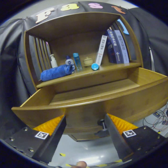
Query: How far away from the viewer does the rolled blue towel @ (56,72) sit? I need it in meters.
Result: 0.35
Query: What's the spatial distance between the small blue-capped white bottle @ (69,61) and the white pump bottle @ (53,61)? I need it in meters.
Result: 0.12
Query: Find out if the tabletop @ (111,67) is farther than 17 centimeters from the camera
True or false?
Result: True.
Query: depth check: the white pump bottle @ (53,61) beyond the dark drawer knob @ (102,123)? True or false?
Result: True.
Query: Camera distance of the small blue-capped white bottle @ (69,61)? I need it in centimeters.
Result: 54
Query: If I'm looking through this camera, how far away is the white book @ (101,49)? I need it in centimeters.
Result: 43
